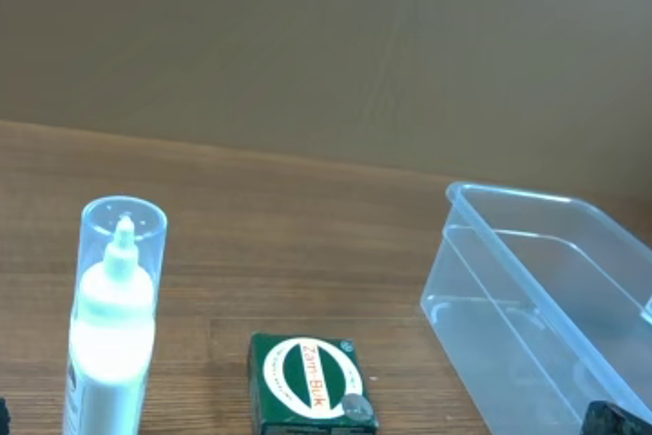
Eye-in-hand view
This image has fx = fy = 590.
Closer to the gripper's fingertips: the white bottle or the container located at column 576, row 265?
the white bottle

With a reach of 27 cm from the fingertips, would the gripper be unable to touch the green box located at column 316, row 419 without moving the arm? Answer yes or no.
no

